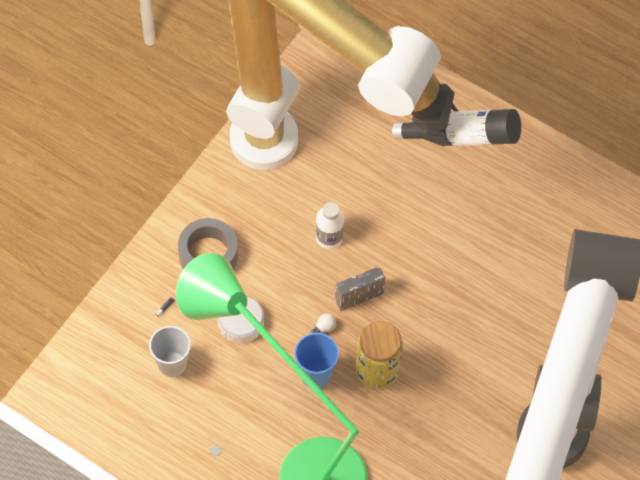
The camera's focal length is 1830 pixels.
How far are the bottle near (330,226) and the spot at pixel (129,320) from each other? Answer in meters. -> From the bottle near (330,226) to the spot at pixel (129,320) it is 0.41 m.
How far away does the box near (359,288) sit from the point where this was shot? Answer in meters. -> Seen from the camera, the box near (359,288) lies at a depth of 3.33 m.
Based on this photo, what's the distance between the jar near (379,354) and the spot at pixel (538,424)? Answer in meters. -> distance from the jar near (379,354) to the spot at pixel (538,424) is roughly 0.51 m
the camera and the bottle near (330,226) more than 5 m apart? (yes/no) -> no
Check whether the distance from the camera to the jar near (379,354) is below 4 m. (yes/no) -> yes
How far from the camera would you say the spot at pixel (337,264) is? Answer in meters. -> From the lens, the spot at pixel (337,264) is about 3.43 m away.
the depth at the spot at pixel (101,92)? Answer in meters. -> The spot at pixel (101,92) is at a depth of 4.40 m.
